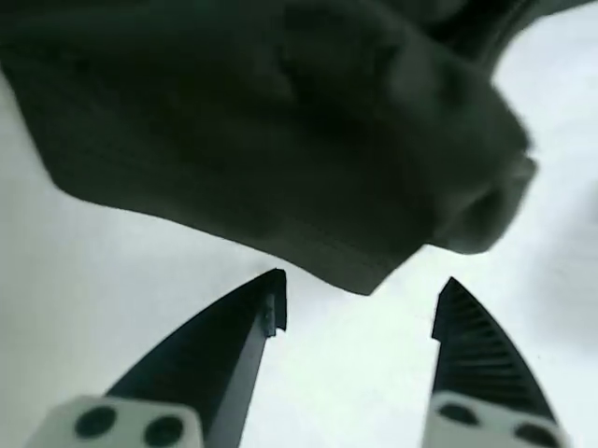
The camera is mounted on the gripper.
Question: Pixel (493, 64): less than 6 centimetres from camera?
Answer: no

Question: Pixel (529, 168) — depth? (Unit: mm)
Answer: 129 millimetres

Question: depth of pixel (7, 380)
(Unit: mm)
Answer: 162 millimetres

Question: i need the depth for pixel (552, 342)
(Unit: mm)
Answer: 154 millimetres

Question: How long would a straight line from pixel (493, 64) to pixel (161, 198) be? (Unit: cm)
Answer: 10.6 centimetres

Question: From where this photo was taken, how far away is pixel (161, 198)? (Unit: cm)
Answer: 13.4 centimetres

